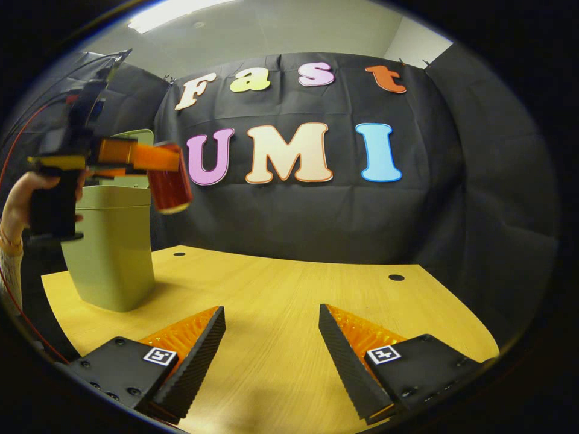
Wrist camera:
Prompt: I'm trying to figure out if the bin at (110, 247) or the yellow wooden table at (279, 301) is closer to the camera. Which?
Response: It's the bin.

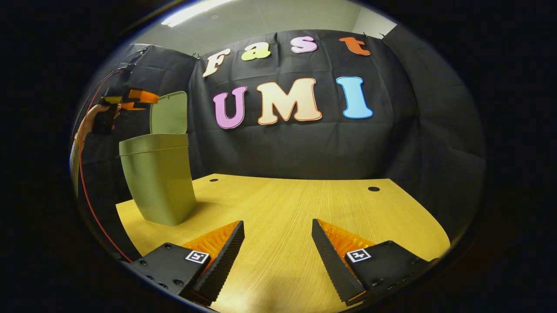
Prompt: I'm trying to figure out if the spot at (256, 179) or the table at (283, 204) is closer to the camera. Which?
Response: It's the table at (283, 204).

